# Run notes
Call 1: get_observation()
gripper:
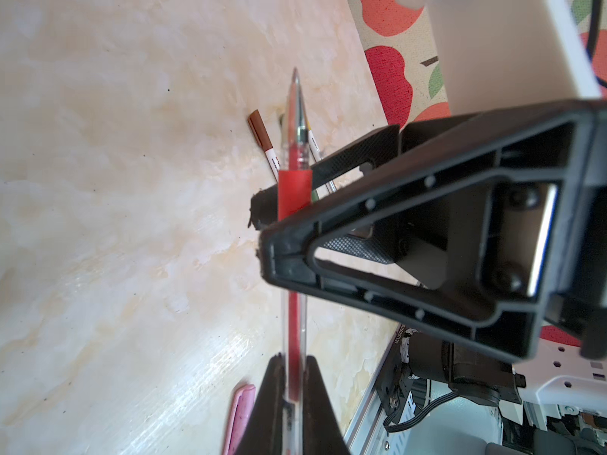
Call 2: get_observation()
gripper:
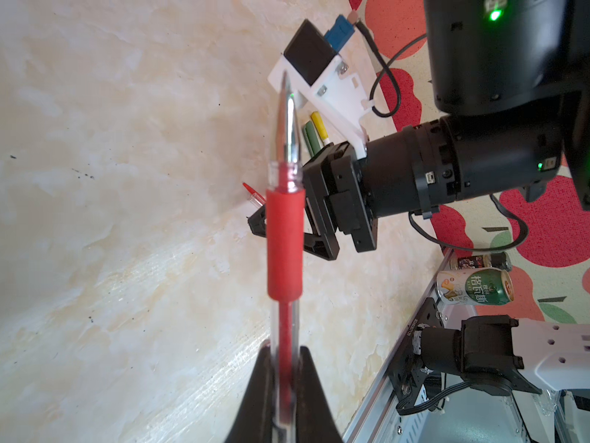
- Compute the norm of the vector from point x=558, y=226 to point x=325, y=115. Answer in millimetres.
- 609 mm.
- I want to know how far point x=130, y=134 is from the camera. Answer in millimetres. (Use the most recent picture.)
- 213 mm.
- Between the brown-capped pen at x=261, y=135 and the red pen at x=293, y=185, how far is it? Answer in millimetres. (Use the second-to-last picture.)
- 223 mm.
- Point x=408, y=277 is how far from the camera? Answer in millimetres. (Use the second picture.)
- 483 mm.
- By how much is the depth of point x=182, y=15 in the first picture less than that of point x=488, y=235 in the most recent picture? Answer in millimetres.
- 362 mm.
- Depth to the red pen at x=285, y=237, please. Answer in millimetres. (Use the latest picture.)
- 67 mm.
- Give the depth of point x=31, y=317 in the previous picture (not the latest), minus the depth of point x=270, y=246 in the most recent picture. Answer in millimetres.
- 71 mm.
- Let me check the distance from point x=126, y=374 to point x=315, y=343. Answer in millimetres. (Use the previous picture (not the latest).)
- 189 mm.
